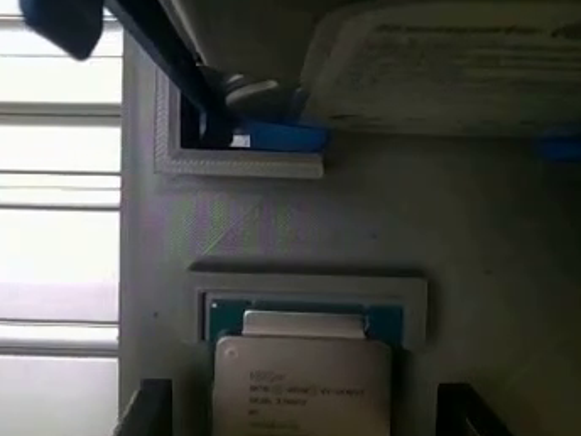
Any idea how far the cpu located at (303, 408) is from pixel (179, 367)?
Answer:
3.3 centimetres.
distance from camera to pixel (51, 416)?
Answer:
17.7 centimetres.
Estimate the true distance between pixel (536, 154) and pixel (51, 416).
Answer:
14.3 centimetres.
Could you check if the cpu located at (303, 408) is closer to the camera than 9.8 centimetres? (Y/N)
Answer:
N.
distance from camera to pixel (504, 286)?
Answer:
16.9 centimetres.
